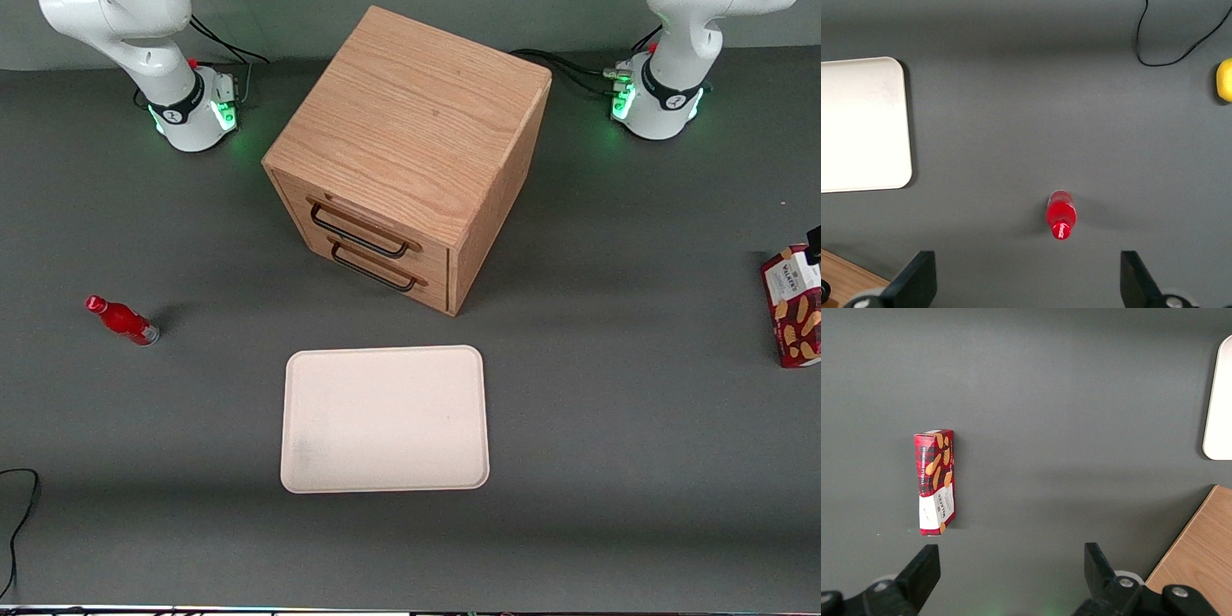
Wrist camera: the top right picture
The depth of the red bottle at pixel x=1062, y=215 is 19.1 in.
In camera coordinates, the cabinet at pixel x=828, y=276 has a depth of 24.3 in.
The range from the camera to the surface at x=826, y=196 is 26.9 in.
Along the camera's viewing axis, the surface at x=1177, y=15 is 23.2 in out.
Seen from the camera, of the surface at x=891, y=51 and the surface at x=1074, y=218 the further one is the surface at x=891, y=51.
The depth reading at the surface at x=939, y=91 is 25.4 in.
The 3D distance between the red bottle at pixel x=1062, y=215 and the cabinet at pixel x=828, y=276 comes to 18.5 in.
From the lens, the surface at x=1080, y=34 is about 24.0 in away.
